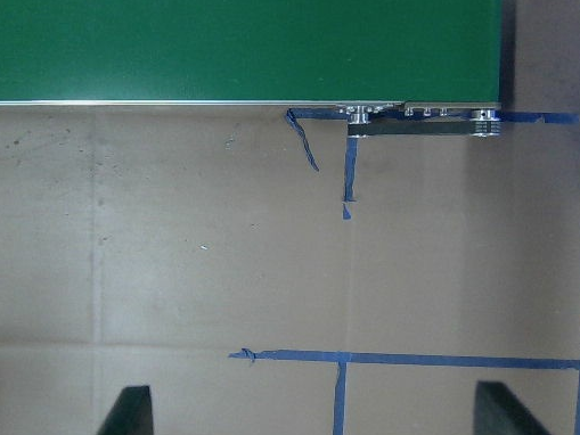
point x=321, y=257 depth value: 20.6 inches
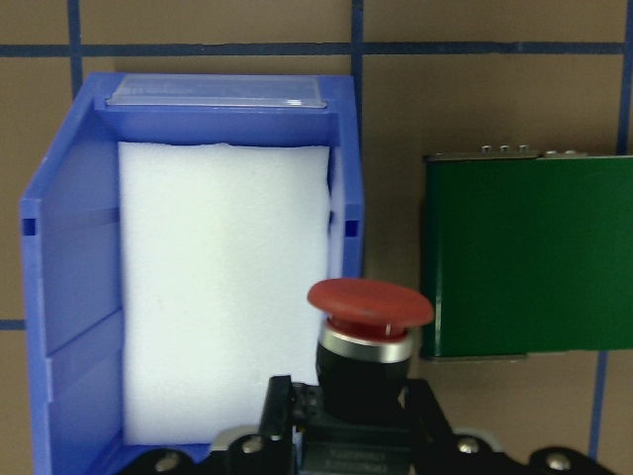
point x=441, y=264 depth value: 13.8 inches
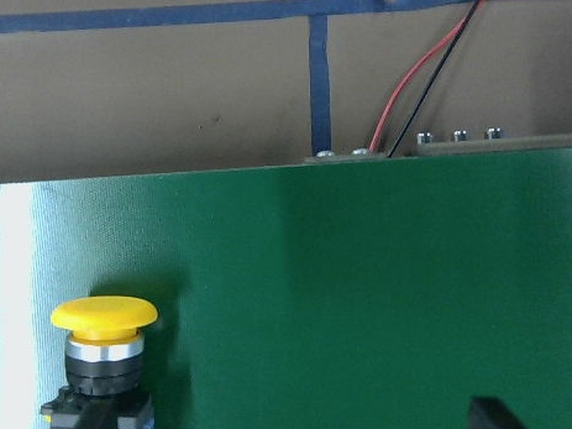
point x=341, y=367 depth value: 9.3 inches
